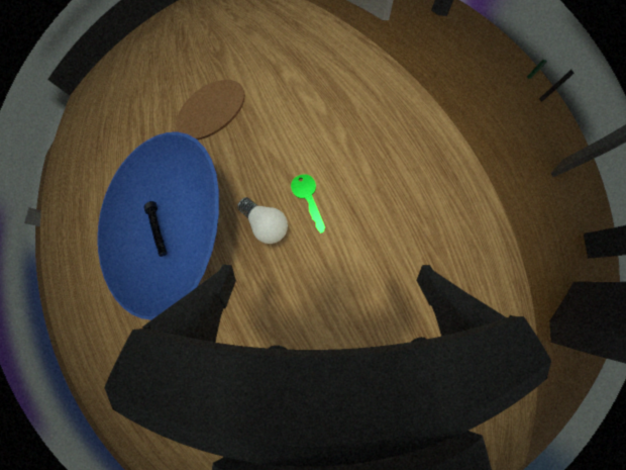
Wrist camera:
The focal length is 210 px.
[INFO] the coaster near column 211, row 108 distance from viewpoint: 19.8cm.
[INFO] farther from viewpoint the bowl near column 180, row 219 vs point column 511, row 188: Point column 511, row 188.
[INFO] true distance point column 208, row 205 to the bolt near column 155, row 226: 6.8cm.
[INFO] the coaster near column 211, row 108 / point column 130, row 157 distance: 10.8cm.
